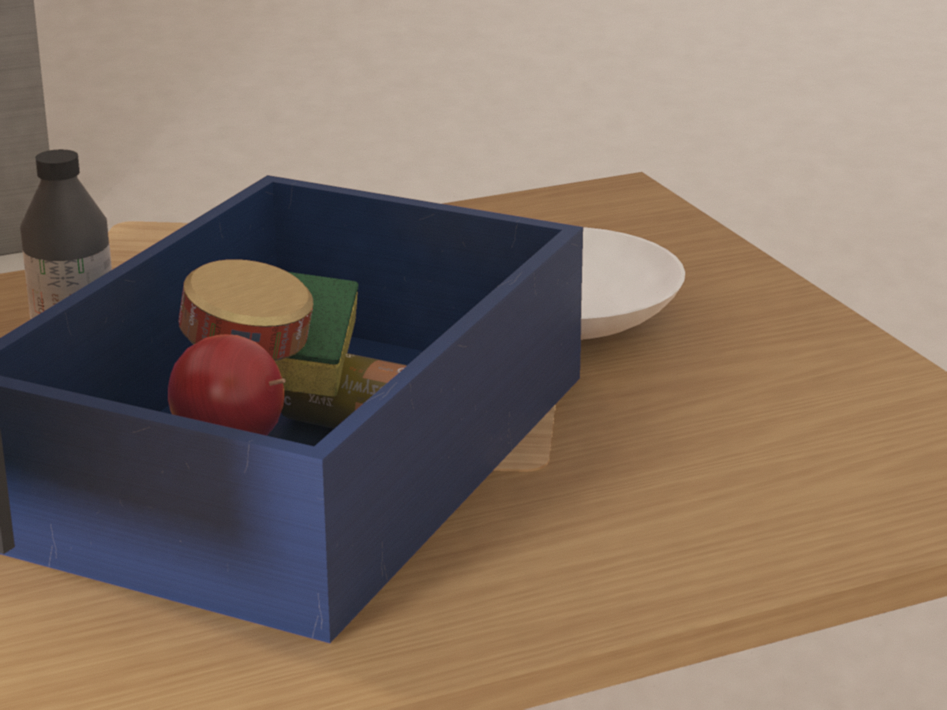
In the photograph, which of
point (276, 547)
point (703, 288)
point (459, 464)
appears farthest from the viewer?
point (703, 288)

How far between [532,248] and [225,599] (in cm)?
38.1

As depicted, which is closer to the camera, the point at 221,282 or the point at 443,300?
the point at 221,282

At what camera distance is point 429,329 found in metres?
1.424

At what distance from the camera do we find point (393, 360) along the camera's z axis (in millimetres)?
1420

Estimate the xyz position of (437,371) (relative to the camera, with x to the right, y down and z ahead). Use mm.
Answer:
(-22, 10, 1157)

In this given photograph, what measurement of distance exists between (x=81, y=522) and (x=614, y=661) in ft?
1.076

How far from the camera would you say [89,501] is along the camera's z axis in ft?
3.690

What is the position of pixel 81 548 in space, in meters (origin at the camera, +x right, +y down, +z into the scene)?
(-0.237, 0.117, 1.144)

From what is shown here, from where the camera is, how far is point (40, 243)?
1340mm

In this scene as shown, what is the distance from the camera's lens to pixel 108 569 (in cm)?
114.1

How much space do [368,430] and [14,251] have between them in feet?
8.710

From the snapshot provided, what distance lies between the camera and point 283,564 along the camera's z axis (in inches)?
42.44

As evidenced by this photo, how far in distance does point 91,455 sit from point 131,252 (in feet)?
1.767

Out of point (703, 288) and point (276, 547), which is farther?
point (703, 288)

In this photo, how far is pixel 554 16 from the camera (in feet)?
16.763

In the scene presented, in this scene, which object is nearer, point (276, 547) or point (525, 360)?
point (276, 547)

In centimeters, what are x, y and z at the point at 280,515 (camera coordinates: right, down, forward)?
(-10.8, 9.0, 106.4)

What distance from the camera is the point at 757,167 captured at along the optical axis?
13.205 ft

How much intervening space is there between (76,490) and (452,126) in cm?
321.4

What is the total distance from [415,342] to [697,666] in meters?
1.068

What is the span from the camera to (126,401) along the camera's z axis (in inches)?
51.30

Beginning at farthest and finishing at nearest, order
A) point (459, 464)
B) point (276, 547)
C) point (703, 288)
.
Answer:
point (703, 288) → point (459, 464) → point (276, 547)
